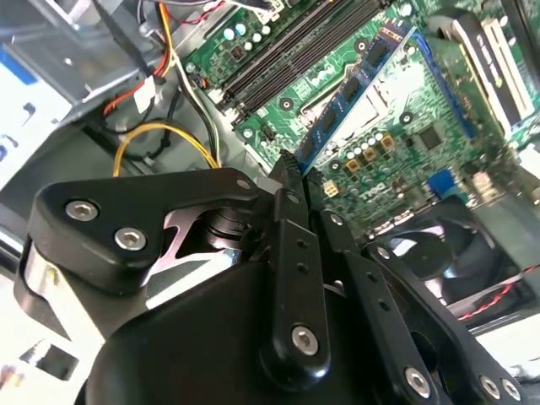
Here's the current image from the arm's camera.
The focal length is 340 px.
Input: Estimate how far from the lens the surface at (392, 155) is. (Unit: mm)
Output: Depth: 309 mm.
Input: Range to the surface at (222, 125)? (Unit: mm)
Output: I'd say 309 mm.
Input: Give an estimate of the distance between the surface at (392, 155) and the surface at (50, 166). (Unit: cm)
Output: About 31.2 cm, straight-line.
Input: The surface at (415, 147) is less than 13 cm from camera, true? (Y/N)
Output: N
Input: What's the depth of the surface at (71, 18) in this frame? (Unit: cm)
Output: About 18.3 cm.
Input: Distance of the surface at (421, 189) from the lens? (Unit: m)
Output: The camera is 0.325 m from the surface at (421, 189).
